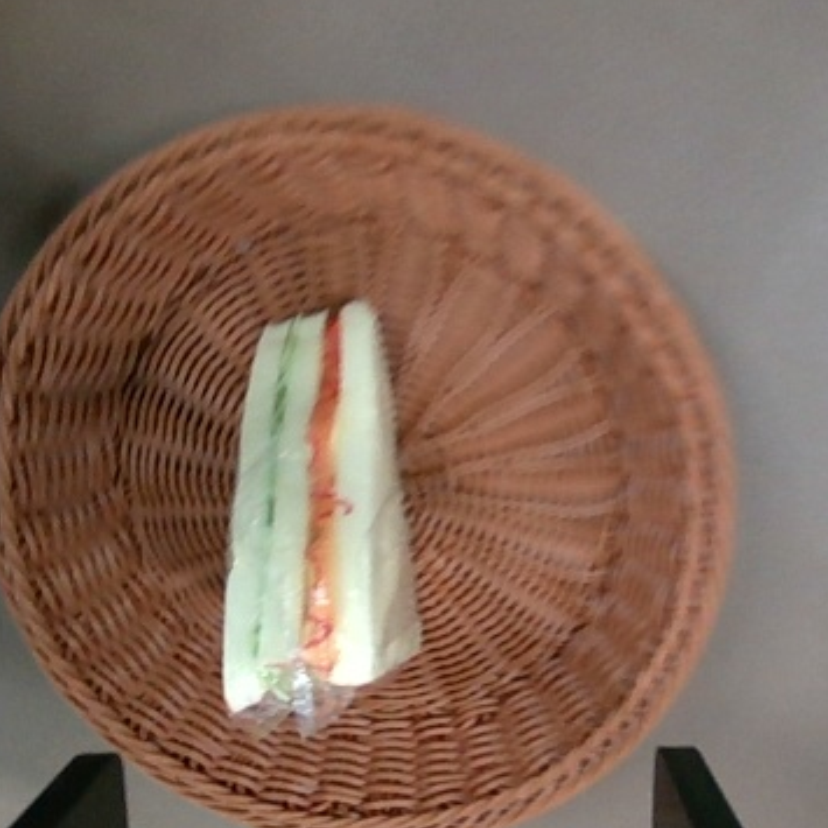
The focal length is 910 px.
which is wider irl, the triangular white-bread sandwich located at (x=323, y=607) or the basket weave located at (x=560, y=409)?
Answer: basket weave
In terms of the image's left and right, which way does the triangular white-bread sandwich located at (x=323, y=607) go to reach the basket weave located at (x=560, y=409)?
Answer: right
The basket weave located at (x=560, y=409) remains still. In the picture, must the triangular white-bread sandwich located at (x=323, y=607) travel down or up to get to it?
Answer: up
